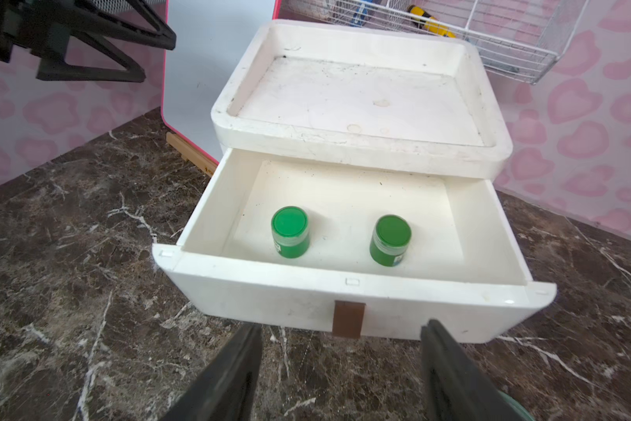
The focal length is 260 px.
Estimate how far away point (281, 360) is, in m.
0.331
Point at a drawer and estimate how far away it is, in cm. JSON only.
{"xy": [227, 244], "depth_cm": 24.3}
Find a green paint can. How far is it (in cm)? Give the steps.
Location: (289, 223)
Opposite edges: (272, 234), (308, 229)
Size in the image = sqrt((308 - 272)**2 + (234 - 229)**2) = 36 px
True size ~ 3.1 cm
Distance = focal length * true size / size in the image = 260 * 3.1 / 36 = 22.4 cm
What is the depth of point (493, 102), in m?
0.266
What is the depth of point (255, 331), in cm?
9.3
